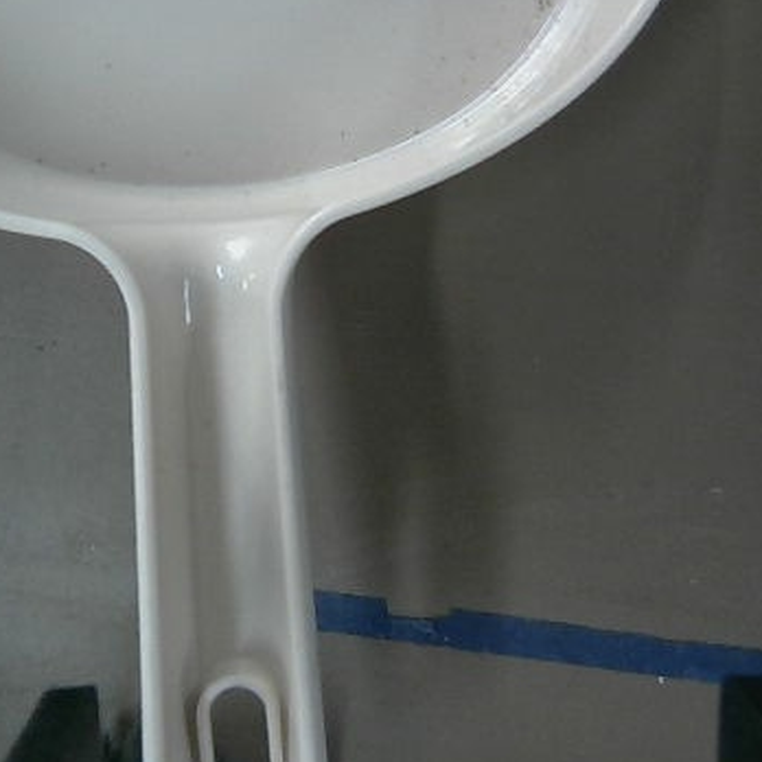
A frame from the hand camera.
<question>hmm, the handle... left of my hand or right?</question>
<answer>It's left for the handle.</answer>
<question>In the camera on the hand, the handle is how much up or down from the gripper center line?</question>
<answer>About 2.0cm up.</answer>
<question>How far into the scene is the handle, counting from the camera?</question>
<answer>The camera is 18.0cm from the handle.</answer>
